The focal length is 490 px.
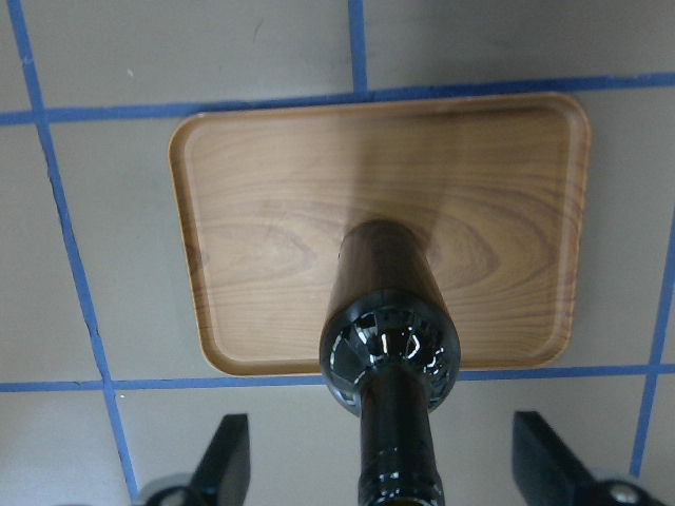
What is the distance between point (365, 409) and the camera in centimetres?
20.6

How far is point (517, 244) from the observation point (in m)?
0.388

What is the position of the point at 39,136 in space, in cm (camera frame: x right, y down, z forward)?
(-23.3, -8.9, 37.5)

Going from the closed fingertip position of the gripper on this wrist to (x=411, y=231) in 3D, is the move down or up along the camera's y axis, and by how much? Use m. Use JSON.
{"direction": "up", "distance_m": 0.075}

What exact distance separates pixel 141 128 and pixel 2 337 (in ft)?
0.781

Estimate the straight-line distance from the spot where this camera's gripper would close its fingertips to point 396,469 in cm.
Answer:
2.0

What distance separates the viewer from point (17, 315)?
0.427 metres

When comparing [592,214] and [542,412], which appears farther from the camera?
[542,412]

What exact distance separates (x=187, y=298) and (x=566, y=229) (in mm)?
316

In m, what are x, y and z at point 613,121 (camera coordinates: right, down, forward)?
(0.199, -0.096, 0.357)

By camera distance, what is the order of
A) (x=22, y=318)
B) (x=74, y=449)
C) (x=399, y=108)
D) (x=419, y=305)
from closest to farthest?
(x=419, y=305), (x=399, y=108), (x=22, y=318), (x=74, y=449)

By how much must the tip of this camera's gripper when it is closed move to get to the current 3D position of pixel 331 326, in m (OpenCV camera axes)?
(-0.017, -0.022, 0.081)

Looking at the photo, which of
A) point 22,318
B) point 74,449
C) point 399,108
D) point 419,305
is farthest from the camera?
point 74,449

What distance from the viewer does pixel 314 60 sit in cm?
35.1

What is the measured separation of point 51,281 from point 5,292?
44mm

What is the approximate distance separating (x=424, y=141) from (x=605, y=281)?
0.191 meters

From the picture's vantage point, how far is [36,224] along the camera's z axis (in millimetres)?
399

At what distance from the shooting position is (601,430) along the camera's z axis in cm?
44.7

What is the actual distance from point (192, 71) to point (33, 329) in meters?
0.270

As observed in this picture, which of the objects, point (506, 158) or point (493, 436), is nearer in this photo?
point (506, 158)

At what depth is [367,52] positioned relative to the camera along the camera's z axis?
348 mm

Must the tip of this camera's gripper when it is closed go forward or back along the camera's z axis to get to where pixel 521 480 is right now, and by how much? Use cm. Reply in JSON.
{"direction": "back", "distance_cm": 1.8}

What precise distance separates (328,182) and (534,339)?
0.720 ft

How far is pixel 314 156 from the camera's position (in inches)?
14.64

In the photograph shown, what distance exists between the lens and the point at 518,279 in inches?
15.67

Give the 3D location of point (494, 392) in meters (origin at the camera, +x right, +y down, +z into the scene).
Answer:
(0.136, 0.126, 0.437)

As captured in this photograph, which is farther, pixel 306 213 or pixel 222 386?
pixel 222 386
